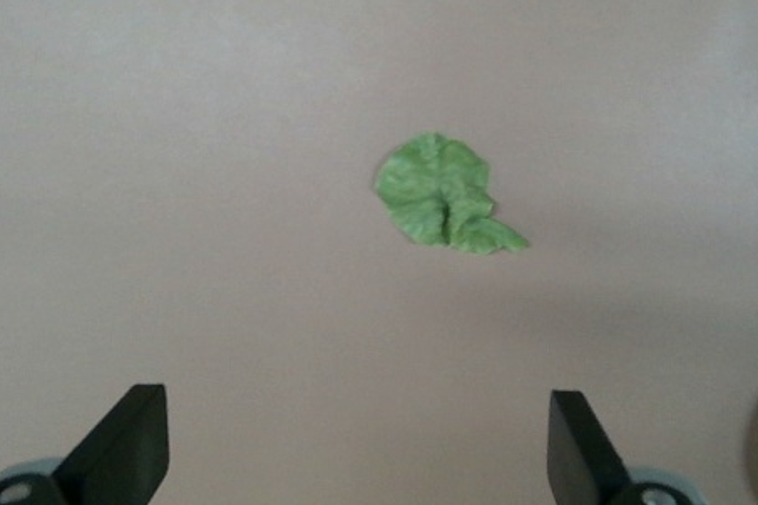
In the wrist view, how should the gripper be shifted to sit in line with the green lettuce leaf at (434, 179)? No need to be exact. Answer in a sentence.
For the TCP to aim directly at the green lettuce leaf at (434, 179), the required in-plane correction is 41 millimeters right and 21 millimeters up.
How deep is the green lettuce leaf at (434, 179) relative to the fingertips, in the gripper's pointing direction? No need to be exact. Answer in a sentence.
To be level with the green lettuce leaf at (434, 179), the gripper must still advance 446 millimeters.
